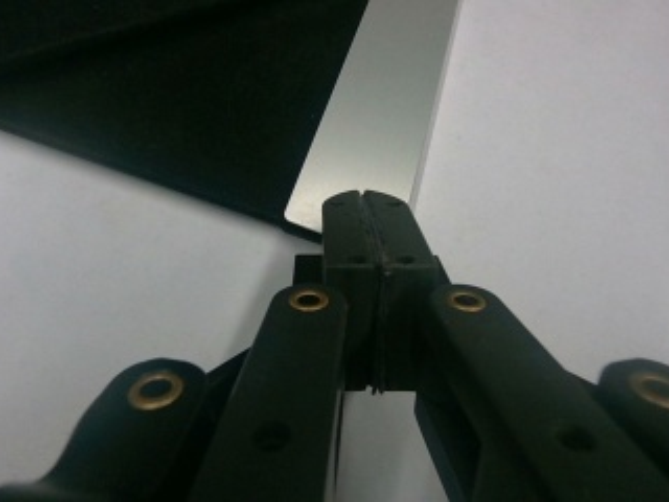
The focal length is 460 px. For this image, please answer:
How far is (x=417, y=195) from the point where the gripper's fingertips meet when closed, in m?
0.028

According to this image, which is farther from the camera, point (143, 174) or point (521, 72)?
point (521, 72)

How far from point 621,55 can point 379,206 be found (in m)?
0.142

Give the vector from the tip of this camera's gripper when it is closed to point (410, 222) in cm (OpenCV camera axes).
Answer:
(1.1, -0.1, -1.5)

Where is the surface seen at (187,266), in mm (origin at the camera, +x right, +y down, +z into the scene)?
(-34, 4, 103)

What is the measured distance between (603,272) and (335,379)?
10.2cm

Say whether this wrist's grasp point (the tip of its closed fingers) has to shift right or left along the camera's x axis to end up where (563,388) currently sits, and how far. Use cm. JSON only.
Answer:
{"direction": "right", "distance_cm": 2.4}

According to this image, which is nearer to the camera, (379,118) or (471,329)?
(471,329)

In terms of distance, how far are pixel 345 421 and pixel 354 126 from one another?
0.264 ft

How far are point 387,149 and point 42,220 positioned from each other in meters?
0.089

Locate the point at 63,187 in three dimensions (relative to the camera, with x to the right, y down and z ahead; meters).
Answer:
(-0.063, -0.015, 0.106)

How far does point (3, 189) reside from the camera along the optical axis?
0.102m

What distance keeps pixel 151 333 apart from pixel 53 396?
21 mm

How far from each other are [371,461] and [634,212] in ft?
0.364

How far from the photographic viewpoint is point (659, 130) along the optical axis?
158 millimetres

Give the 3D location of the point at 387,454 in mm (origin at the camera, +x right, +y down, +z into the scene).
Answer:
(11, 42, 93)

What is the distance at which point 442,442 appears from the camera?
7.2 cm

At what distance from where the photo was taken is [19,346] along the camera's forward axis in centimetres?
8.9

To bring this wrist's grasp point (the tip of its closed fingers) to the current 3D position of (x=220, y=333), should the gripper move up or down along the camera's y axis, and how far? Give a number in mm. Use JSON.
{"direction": "down", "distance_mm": 22}

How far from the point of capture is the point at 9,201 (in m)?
0.101

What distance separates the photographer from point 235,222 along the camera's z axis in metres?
0.111

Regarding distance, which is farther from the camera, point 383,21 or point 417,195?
point 383,21

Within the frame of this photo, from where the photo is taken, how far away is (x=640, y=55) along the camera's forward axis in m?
0.177

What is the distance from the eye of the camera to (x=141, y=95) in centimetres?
12.1

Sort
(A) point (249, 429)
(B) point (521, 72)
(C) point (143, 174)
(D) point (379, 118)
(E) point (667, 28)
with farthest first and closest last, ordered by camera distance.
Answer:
1. (E) point (667, 28)
2. (B) point (521, 72)
3. (D) point (379, 118)
4. (C) point (143, 174)
5. (A) point (249, 429)

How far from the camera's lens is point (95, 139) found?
4.42 inches

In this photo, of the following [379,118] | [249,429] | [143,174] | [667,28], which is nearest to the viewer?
[249,429]
